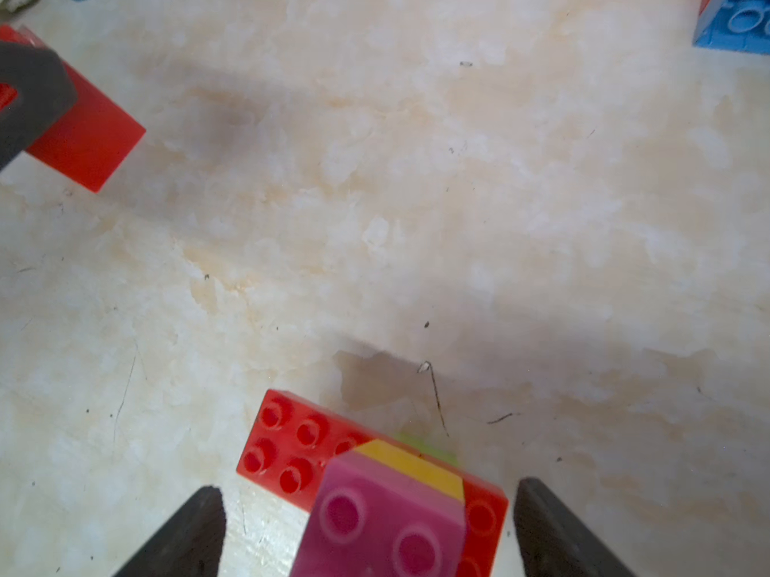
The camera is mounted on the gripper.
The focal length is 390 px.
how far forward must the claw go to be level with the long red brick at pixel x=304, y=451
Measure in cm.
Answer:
4.1
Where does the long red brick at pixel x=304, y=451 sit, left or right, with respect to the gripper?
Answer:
left
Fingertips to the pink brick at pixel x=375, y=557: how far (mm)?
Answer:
18
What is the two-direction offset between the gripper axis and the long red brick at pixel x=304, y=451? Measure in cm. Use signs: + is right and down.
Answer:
(-2.5, 2.8)
